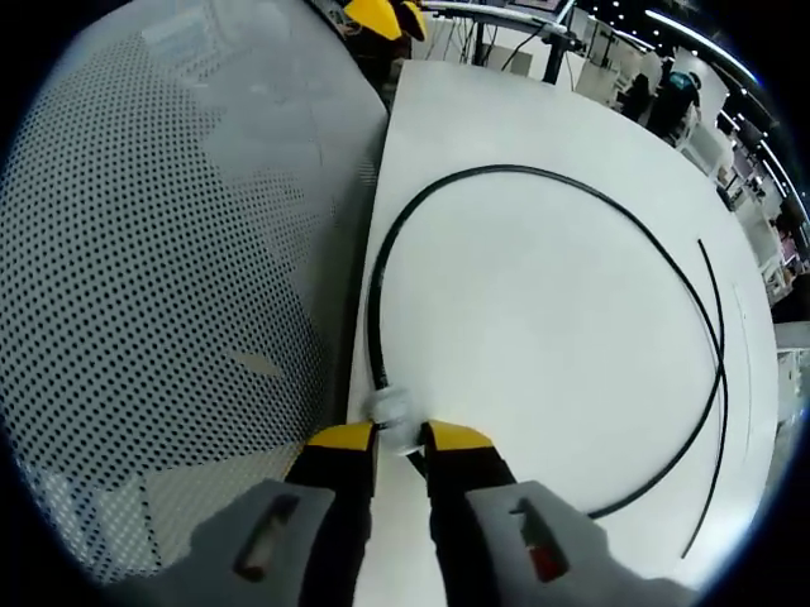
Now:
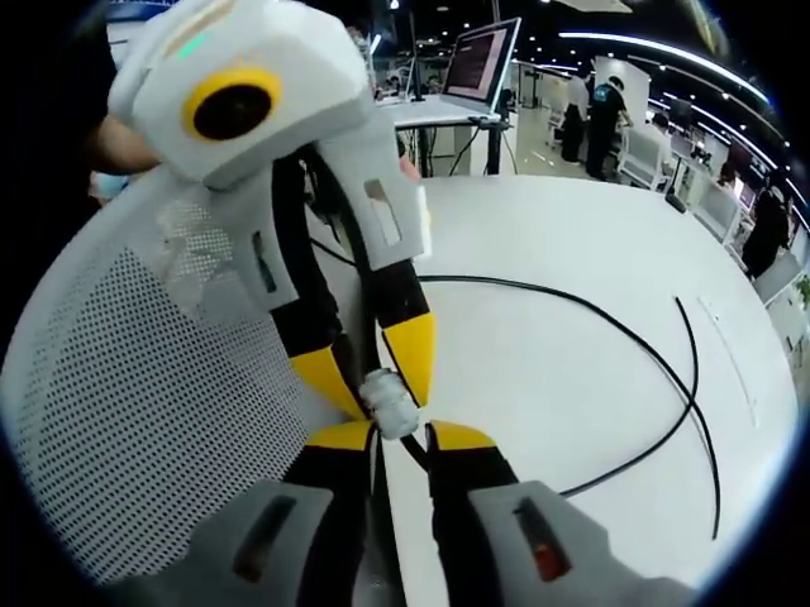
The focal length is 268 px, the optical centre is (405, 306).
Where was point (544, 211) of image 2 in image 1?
[597, 125]
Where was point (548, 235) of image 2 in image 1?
[598, 142]
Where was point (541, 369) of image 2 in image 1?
[577, 246]
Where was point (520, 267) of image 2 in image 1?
[565, 150]
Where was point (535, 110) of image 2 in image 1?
[603, 69]
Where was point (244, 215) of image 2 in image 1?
moved
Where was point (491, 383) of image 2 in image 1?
[517, 237]
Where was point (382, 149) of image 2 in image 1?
moved
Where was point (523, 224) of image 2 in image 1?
[573, 123]
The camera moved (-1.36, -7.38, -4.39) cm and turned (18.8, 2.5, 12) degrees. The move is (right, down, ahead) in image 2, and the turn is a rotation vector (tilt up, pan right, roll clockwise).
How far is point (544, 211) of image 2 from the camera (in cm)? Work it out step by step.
Same point in image 1: (597, 125)
Lens distortion: too large to triangulate
Depth ≈ 42.4 cm
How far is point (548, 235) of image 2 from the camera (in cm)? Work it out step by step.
Same point in image 1: (598, 142)
Lens distortion: too large to triangulate
Depth ≈ 37.1 cm
